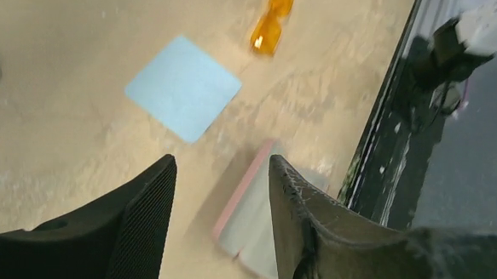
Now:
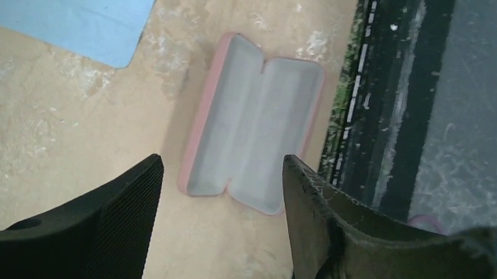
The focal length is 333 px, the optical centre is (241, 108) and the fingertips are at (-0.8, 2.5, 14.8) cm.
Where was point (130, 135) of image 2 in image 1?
[180, 191]
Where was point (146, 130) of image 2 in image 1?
[192, 191]
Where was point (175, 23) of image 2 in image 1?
[232, 125]
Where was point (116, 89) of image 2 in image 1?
[181, 157]
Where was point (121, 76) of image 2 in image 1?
[188, 149]
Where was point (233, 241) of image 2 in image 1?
out of view
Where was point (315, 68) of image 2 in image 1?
[322, 181]
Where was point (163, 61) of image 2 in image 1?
[217, 147]
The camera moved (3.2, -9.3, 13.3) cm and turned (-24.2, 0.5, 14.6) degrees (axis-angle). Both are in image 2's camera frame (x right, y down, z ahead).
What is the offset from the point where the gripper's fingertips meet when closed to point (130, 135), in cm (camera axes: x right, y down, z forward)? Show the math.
In image 1: (180, 191)
Lens distortion: small
Corrected for the turn = (180, 191) rotated by (24.2, -0.5, -14.6) degrees = (183, 62)
Disparity in y = 62 − 135 = -73 px
Pixels from centre = 62 − 108 = -46 px
Depth = (focal length × move down − pixels from centre × move ahead) / disparity = (333 × (-9.3) − (-46) × 13.3) / (-73) = (-3096.9 − (-611.8)) / (-73) = -2485.1 / (-73) = 34.0 cm
Right of the camera = (x − centre x) × depth / focal length = (130 − 241) × 34.0 / 333 = -11.3 cm
Down from the camera = (y − centre y) × depth / focal length = (135 − 108) × 34.0 / 333 = 2.8 cm
From the fingertips = (right, down, depth) − fingertips = (-11.3, 2.8, 34.0) − (-0.8, 2.5, 14.8) = (-10.5, 0.3, 19.2) cm
Between the fingers? no
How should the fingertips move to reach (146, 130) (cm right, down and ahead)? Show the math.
In image 1: (192, 191)
Lens distortion: small
Corrected for the turn = (192, 191) rotated by (24.2, -0.5, -14.6) degrees = (194, 60)
Disparity in y = 60 − 130 = -70 px
Pixels from centre = 60 − 108 = -48 px
Depth = (focal length × move down − pixels from centre × move ahead) / disparity = (333 × (-9.3) − (-48) × 13.3) / (-70) = (-3096.9 − (-638.4)) / (-70) = -2458.5 / (-70) = 35.1 cm
Right of the camera = (x − centre x) × depth / focal length = (146 − 241) × 35.1 / 333 = -10.0 cm
Down from the camera = (y − centre y) × depth / focal length = (130 − 108) × 35.1 / 333 = 2.3 cm
From the fingertips = (right, down, depth) − fingertips = (-10.0, 2.3, 35.1) − (-0.8, 2.5, 14.8) = (-9.2, -0.2, 20.3) cm
Between the fingers? no
